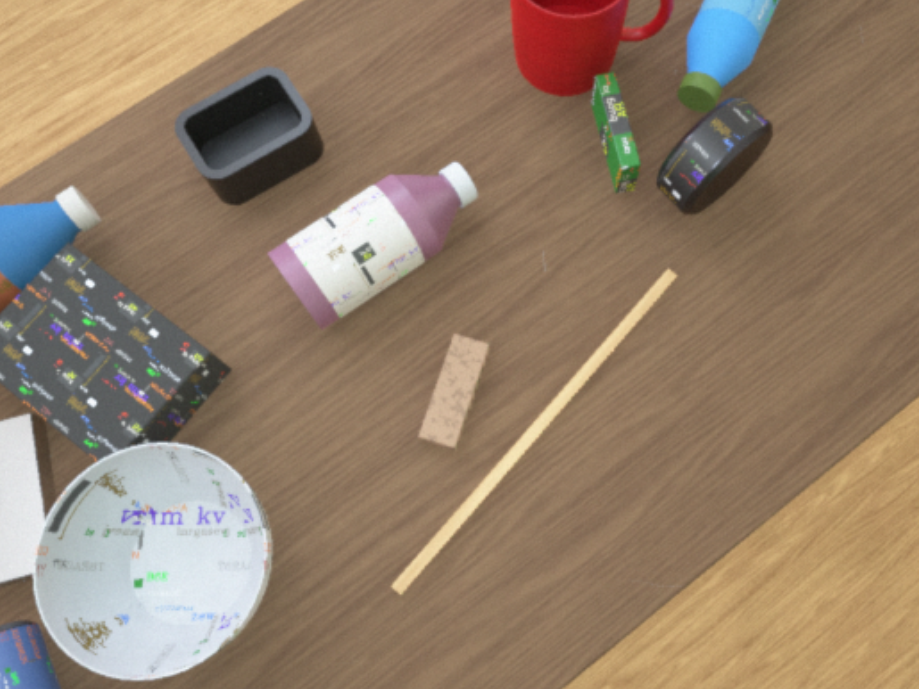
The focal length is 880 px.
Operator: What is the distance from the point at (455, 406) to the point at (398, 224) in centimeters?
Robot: 12.9 cm
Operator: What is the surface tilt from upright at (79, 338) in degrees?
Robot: 90°
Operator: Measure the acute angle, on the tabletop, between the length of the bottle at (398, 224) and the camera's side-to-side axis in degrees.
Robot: 35°
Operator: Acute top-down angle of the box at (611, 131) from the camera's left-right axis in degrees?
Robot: 78°
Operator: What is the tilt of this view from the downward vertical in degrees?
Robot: 17°
